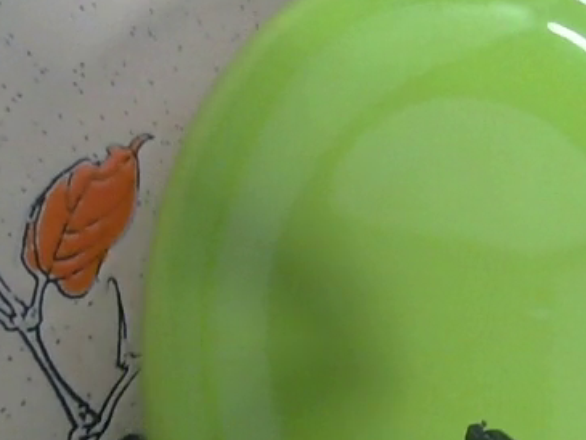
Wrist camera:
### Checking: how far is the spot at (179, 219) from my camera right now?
9.8 centimeters

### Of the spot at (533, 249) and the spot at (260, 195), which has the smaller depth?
the spot at (260, 195)

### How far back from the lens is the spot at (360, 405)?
10.8 centimeters

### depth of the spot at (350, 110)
11.5 centimeters

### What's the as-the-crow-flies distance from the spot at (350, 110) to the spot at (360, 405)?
5.3 centimeters

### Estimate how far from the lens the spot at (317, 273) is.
10.9 centimeters

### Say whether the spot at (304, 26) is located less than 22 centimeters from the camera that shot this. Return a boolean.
true

